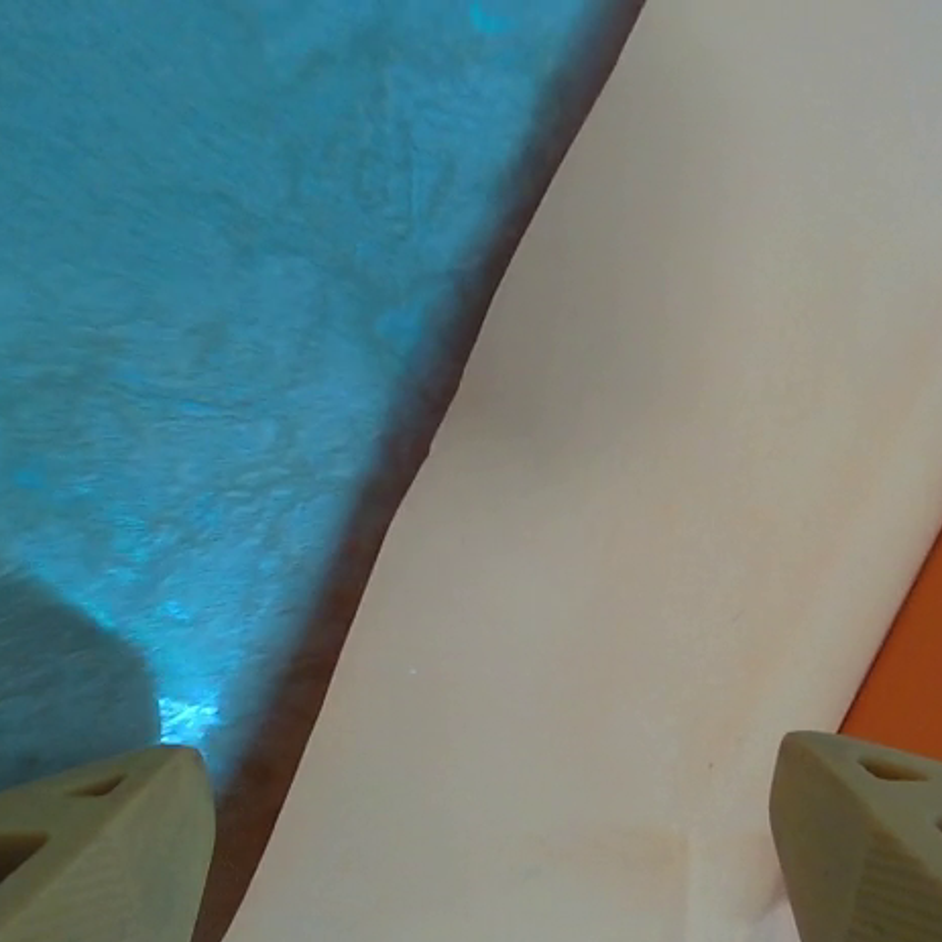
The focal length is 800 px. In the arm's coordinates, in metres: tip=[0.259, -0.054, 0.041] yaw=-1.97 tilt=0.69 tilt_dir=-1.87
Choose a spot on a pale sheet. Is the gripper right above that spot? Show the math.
Pale sheet: pixel (827, 222)
Where the gripper would land: (359, 662)
Error right in the image ≈ 0.104 m
Error up in the image ≈ 0.056 m
Image right, in the arm's axes = (cos(yaw), sin(yaw)) = (cos(-1.97), sin(-1.97)) = (-0.389, -0.921)
Image up, in the arm's axes = (-sin(yaw), cos(yaw)) = (0.921, -0.389)
Move = error right × image right + error up × image up = 0.104 × (-0.389, -0.921) + 0.056 × (0.921, -0.389) = (0.011, -0.118) m
Goal = tip + move = (0.259, -0.054) + (0.011, -0.118) = (0.270, -0.172) m
Length of the move = √(0.011² + (-0.118)²) = 0.119 m
Lined up (within 0.02 m)? 0.119 ≥ 0.02, so no
